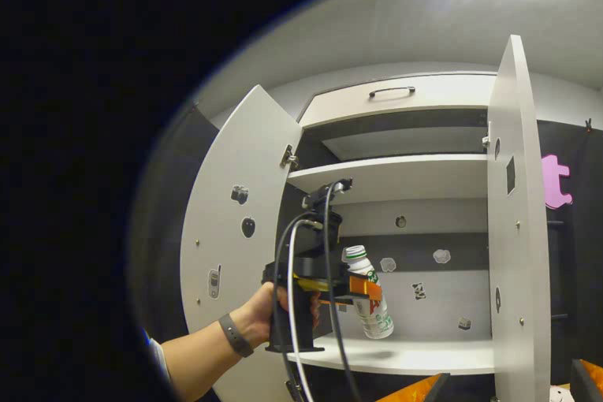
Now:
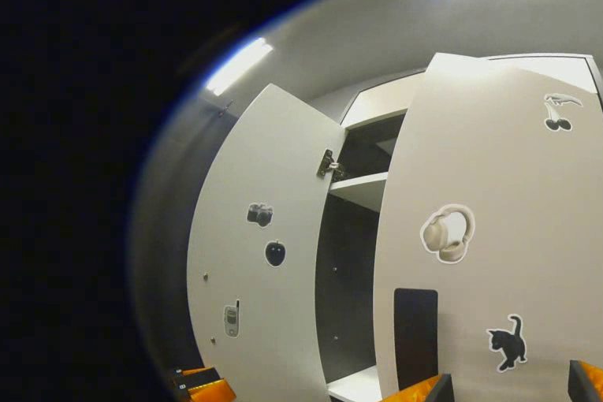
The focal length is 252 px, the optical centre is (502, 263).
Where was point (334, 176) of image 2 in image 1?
[291, 167]
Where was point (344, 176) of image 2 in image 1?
[298, 167]
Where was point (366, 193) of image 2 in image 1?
[312, 182]
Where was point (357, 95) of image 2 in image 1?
[311, 99]
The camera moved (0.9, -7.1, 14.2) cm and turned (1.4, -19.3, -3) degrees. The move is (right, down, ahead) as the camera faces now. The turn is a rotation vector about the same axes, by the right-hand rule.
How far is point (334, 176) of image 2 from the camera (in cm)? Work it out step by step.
Same point in image 1: (291, 167)
Lens distortion: too large to triangulate
Depth by eye ≈ 37.5 cm
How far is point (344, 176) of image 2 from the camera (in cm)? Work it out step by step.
Same point in image 1: (298, 167)
Lens distortion: too large to triangulate
Depth by eye ≈ 39.7 cm
